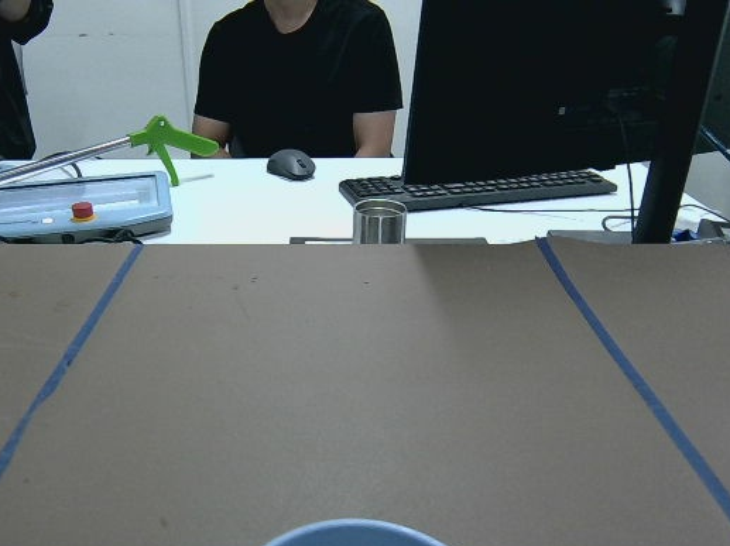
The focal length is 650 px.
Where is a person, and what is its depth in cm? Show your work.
Pixel: (295, 62)
Endpoints: (198, 79), (400, 79)
Size in pixels = 400 − 198 = 202 px
True size ≈ 47.7 cm
Distance from the camera = focal length × true size ÷ size in pixels = 650 × 47.7 ÷ 202 = 153.5 cm
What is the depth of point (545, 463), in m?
0.37
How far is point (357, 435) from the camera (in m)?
0.40
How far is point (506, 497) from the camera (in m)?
0.35
